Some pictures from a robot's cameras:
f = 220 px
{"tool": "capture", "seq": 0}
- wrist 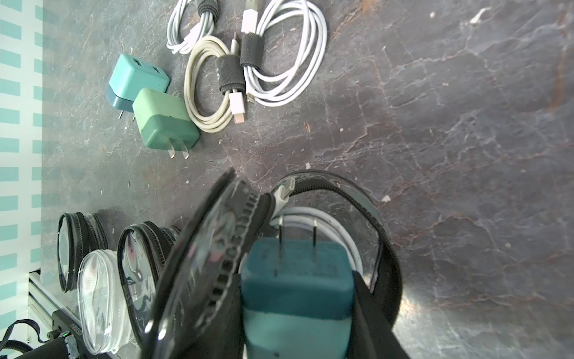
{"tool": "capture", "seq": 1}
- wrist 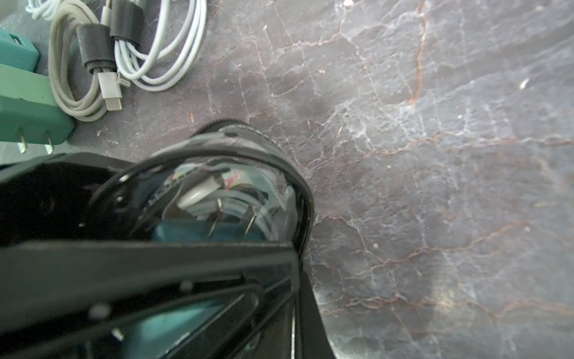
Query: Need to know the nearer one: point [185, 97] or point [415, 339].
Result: point [415, 339]
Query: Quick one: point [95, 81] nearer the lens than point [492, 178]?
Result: no
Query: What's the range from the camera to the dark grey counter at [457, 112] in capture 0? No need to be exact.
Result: ~11 cm
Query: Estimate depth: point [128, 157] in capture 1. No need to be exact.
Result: ~15 cm
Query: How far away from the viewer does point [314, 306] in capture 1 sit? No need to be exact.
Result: ~8 cm
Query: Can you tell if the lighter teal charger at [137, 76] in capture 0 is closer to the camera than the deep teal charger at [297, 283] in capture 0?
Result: no
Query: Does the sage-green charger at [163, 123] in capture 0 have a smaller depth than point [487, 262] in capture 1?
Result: no
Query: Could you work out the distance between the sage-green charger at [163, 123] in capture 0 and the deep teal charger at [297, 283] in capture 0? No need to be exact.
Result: ~16 cm
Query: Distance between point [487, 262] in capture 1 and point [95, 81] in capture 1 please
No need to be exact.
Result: ~22 cm
